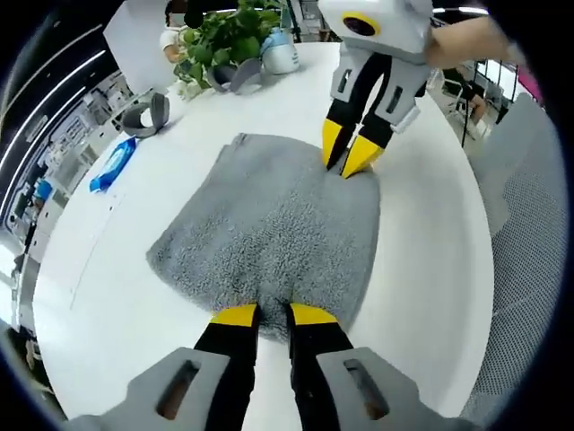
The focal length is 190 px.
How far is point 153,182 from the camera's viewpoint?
0.263 m

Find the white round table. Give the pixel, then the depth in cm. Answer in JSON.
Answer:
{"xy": [430, 296], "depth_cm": 11.2}

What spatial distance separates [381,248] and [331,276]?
0.193 feet

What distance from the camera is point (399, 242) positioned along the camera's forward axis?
0.474 ft

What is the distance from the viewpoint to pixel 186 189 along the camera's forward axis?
23.3 cm

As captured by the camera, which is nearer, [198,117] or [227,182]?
[227,182]

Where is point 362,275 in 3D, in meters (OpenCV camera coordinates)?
(0.061, 0.041, 0.125)

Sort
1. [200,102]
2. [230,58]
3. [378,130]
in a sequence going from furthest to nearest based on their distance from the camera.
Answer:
[200,102]
[230,58]
[378,130]

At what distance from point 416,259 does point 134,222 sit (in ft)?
1.145

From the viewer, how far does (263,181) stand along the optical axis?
168mm

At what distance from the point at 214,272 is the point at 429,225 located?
19.7cm

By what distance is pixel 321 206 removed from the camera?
5.94 inches

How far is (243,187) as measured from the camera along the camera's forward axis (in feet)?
0.546

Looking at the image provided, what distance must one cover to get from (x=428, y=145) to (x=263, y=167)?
9.81 inches

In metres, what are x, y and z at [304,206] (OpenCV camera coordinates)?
(0.020, -0.009, 0.150)

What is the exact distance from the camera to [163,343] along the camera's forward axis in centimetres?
12.6

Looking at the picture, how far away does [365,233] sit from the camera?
0.459ft

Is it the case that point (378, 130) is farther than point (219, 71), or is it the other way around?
point (219, 71)
